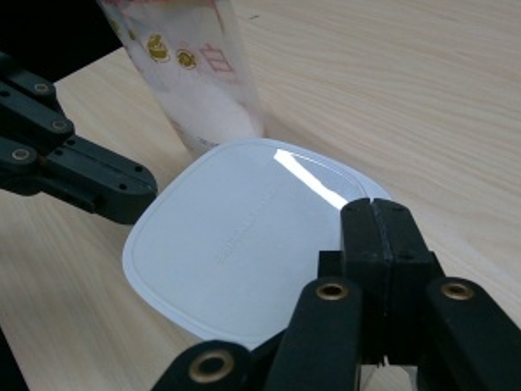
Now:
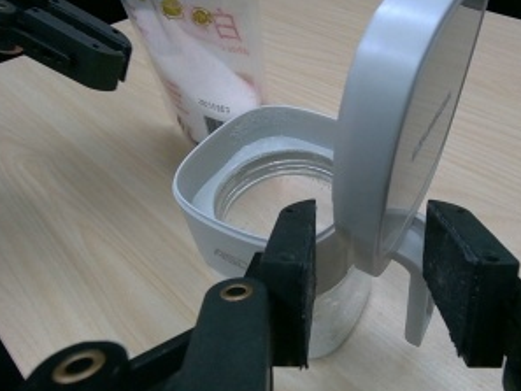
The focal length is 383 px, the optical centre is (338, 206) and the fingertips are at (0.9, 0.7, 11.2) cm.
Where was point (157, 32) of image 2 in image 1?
[150, 72]
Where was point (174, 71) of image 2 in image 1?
[173, 109]
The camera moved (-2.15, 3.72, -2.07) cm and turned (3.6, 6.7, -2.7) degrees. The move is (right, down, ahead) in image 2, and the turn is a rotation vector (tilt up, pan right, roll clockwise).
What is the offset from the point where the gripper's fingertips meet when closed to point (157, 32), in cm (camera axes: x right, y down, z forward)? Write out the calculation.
Same point in image 1: (150, 72)
Lens distortion: small
Without the rotation = (150, 72) rotated by (-3.6, -6.7, 2.7) degrees = (102, 81)
Disparity in x = 102 - 157 = -55 px
Pixels from centre = 102 - 338 = -236 px
Depth = (focal length * move right - pixels from centre * move ahead) / disparity = (383 * (-2.15) - (-236) * (-2.07)) / (-55) = (-823.45 - 488.52) / (-55) = -1311.97 / (-55) = 23.9 cm
Right of the camera: about -11.4 cm
Down from the camera: about -10.9 cm
Offset = (right, down, depth) - fingertips = (-11.4, -10.9, 23.9) - (0.9, 0.7, 11.2) = (-12.3, -11.6, 12.7) cm
Between the fingers? no
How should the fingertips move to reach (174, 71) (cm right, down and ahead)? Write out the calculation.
Same point in image 1: (173, 109)
Lens distortion: small
Without the rotation = (173, 109) rotated by (-3.6, -6.7, 2.7) degrees = (124, 120)
Disparity in x = 124 - 174 = -50 px
Pixels from centre = 124 - 338 = -214 px
Depth = (focal length * move right - pixels from centre * move ahead) / disparity = (383 * (-2.15) - (-214) * (-2.07)) / (-50) = (-823.45 - 442.98) / (-50) = -1266.43 / (-50) = 25.3 cm
Right of the camera = (x - centre x) * depth / focal length = (174 - 338) * 25.3 / 383 = -10.8 cm
Down from the camera = (y - centre y) * depth / focal length = (71 - 206) * 25.3 / 383 = -8.9 cm
Offset = (right, down, depth) - fingertips = (-10.8, -8.9, 25.3) - (0.9, 0.7, 11.2) = (-11.7, -9.6, 14.1) cm
Between the fingers? no
